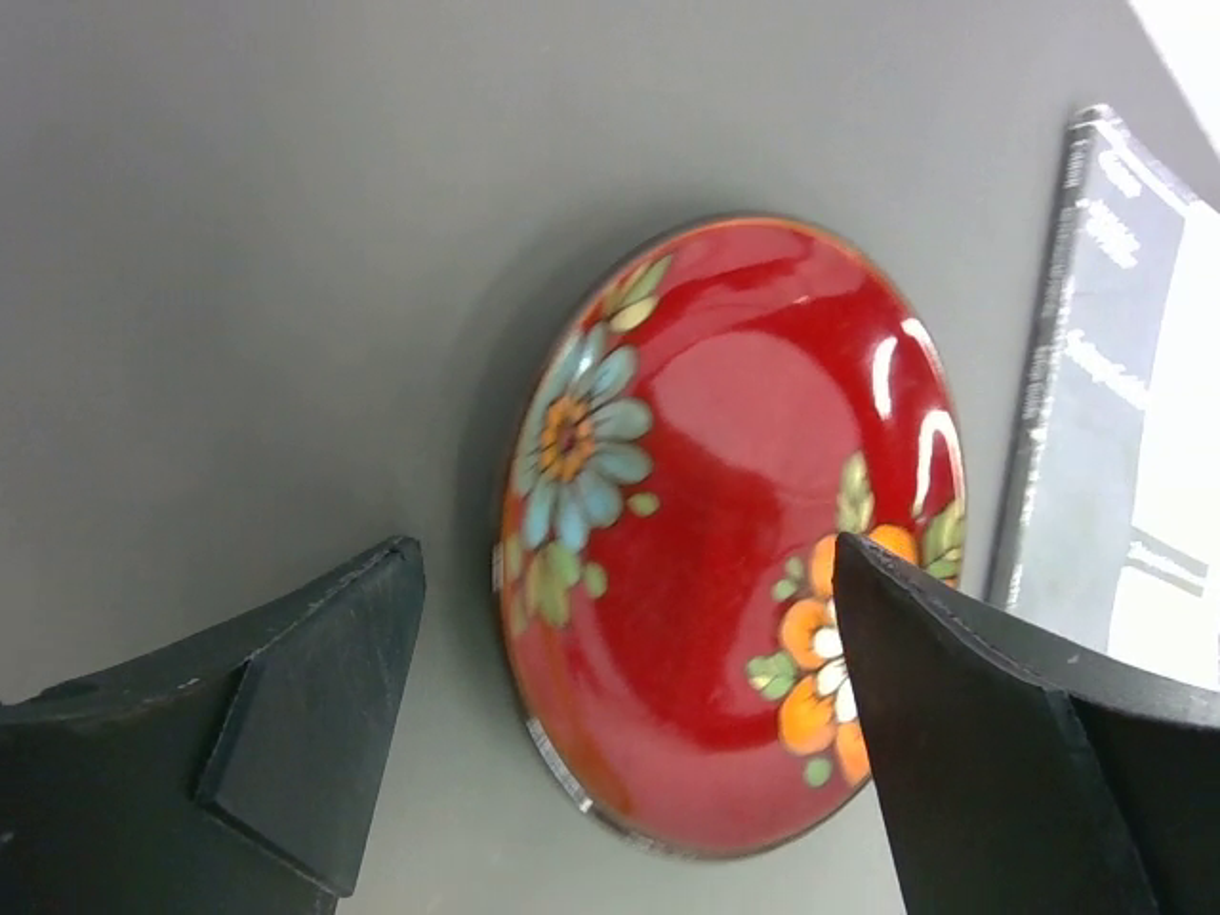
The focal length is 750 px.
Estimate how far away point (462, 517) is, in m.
0.158
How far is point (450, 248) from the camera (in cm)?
15.6
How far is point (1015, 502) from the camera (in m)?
0.273
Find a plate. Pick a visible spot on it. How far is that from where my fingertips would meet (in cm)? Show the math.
Where the fingertips would meet: at (624, 554), depth ≈ 14.9 cm
Plate: at (738, 405), depth ≈ 19.2 cm
Ahead = object depth − fingertip depth = 19.2 − 14.9 = 4.3 cm
Right of the fingertips ≈ 3.0 cm
Down from the fingertips ≈ -3.3 cm
Total distance = √(ahead² + right² + down²) = √(4.3² + 3.0² + (-3.3)²) = 6.2 cm
